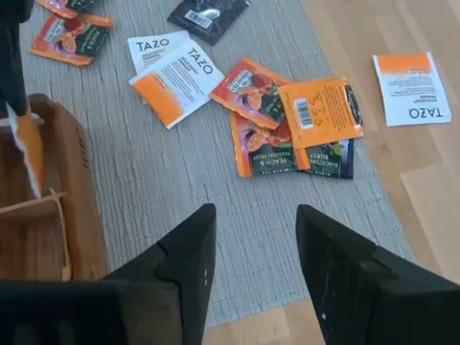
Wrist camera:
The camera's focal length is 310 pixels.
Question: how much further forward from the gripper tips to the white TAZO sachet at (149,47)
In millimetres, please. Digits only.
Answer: 263

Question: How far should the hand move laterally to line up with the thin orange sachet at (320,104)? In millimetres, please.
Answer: 78 to the right

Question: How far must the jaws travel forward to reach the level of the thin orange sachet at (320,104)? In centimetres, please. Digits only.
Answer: 20.8

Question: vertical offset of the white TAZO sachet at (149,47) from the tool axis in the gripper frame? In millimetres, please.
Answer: 65 up

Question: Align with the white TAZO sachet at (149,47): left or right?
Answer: left

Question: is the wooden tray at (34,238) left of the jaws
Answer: yes

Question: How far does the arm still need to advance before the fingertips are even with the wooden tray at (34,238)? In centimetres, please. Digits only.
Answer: 13.2

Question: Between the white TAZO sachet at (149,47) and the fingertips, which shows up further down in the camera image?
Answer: the fingertips

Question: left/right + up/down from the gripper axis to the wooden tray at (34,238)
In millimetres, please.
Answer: 178 to the left and 91 down

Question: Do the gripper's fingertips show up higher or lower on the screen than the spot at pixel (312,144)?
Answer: lower

